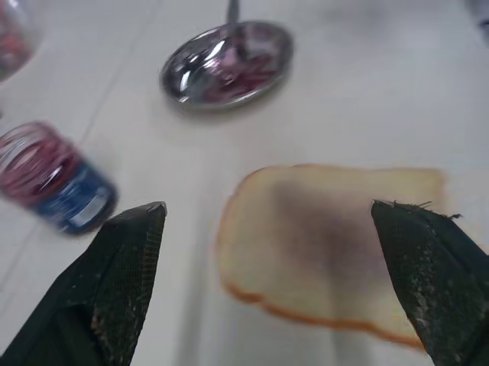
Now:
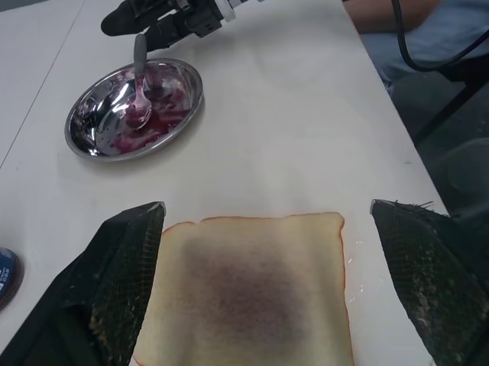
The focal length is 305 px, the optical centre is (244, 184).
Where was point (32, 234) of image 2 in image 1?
[125, 168]
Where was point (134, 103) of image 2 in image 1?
[224, 61]
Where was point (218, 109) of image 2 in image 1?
[307, 70]
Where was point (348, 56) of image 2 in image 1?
[453, 24]
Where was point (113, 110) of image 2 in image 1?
[204, 65]
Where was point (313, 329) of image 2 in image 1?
hidden
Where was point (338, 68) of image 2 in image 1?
[441, 36]
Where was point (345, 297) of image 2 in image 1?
hidden
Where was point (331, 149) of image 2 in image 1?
[428, 114]
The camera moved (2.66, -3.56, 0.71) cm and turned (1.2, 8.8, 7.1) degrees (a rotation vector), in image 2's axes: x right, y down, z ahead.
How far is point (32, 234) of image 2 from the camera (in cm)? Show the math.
Same point in image 1: (125, 168)
Lens distortion: small
Corrected for the turn = (125, 168) rotated by (-1.2, -8.8, -7.1) degrees = (66, 192)
Disparity in y = 192 - 234 = -42 px
Pixels from centre = 192 - 184 = 8 px
Depth = (focal length × move down - pixels from centre × move ahead) / disparity = (305 × (-3.56) - 8 × 0.71) / (-42) = (-1085.8 - 5.68) / (-42) = -1091.48 / (-42) = 26.0 cm
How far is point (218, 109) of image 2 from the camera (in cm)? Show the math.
Same point in image 1: (307, 70)
Lens distortion: small
Corrected for the turn = (307, 70) rotated by (-1.2, -8.8, -7.1) degrees = (245, 75)
Disparity in y = 75 - 109 = -34 px
Pixels from centre = 75 - 184 = -109 px
Depth = (focal length × move down - pixels from centre × move ahead) / disparity = (305 × (-3.56) - (-109) × 0.71) / (-34) = (-1085.8 - (-77.39)) / (-34) = -1008.41 / (-34) = 29.7 cm
